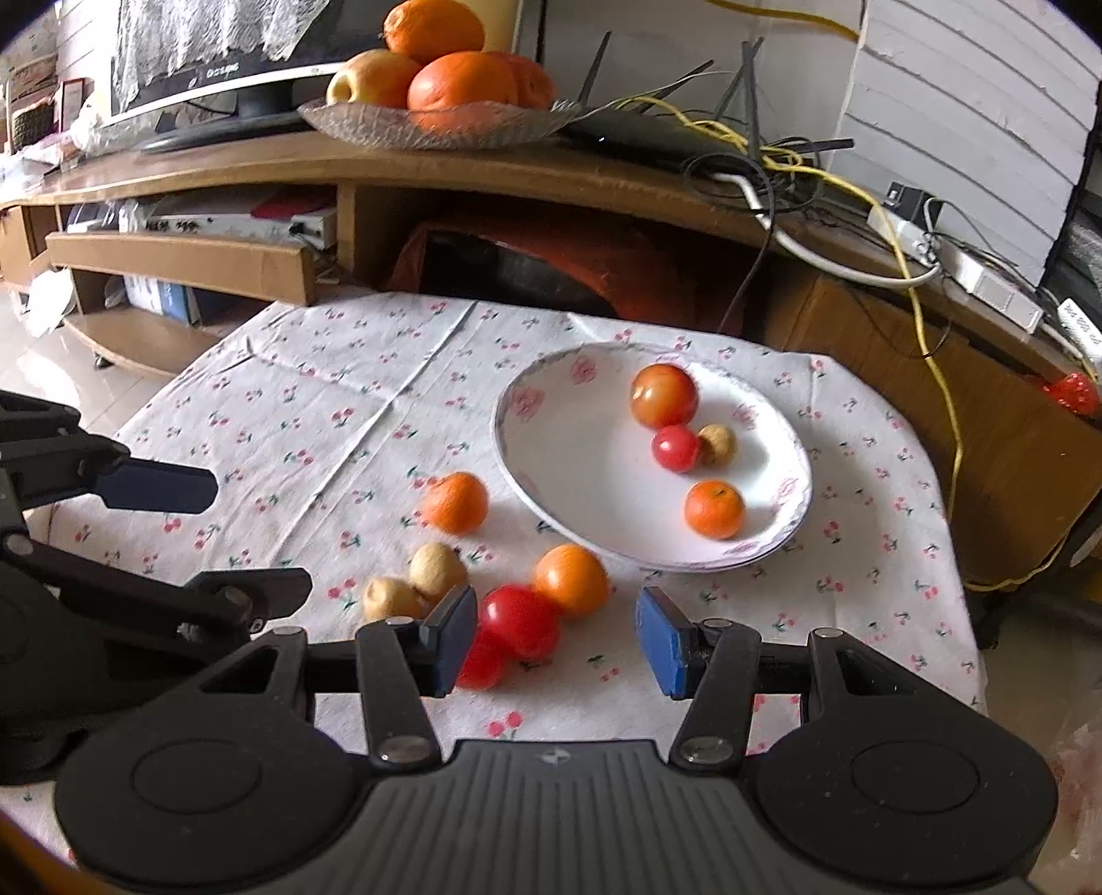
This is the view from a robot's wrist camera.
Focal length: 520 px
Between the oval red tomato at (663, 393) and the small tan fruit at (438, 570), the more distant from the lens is the oval red tomato.
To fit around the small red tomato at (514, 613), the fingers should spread 2.5 cm.
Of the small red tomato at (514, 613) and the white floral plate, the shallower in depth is the small red tomato.
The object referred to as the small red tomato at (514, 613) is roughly 3.6 cm long.
